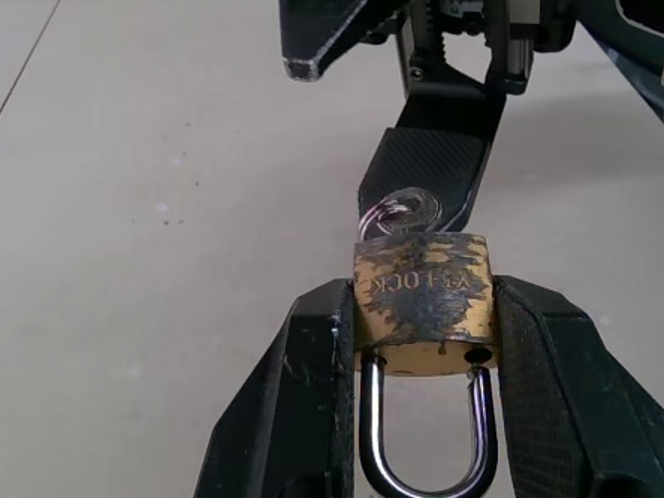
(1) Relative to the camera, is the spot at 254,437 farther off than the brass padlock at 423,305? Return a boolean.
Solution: false
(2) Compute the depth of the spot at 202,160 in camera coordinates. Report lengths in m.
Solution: roughly 0.311 meters
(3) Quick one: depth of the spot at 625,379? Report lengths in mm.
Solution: roughly 66 millimeters
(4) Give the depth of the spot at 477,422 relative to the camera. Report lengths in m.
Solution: roughly 0.090 meters
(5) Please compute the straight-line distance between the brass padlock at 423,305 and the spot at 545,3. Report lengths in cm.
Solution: roughly 8.4 centimeters
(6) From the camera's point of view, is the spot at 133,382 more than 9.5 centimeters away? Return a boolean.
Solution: true
